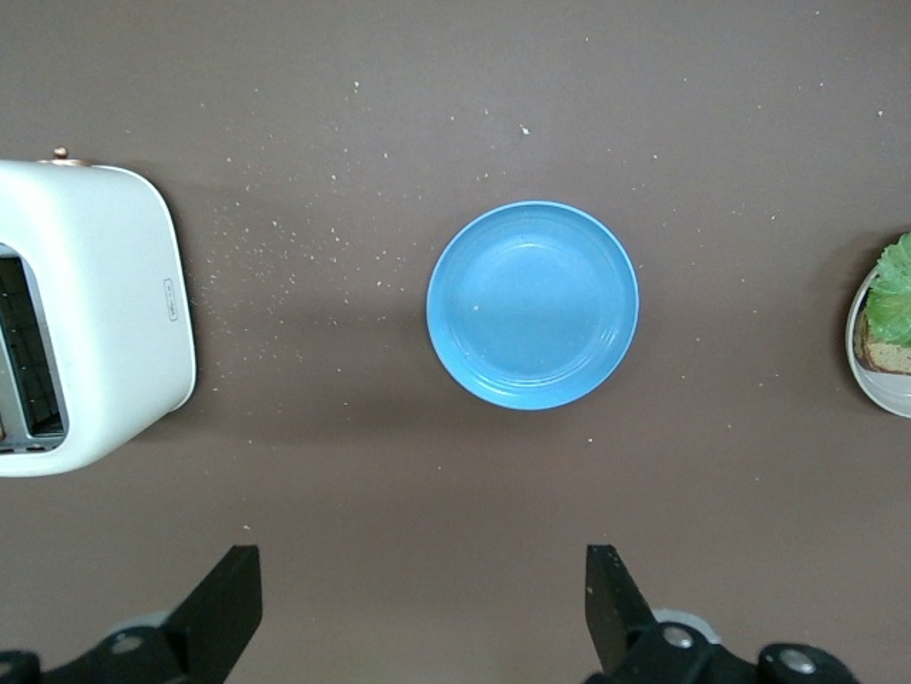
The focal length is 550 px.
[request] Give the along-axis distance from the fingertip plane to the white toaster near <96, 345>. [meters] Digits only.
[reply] 0.226
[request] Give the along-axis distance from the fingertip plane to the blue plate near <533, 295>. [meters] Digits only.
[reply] 0.372
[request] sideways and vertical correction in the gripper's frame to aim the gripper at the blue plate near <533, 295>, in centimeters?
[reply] 7.9 to the right and 8.0 up
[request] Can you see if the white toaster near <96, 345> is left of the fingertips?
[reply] Yes
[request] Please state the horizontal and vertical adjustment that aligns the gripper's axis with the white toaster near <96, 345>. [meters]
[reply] 0.248 to the left and 0.044 up
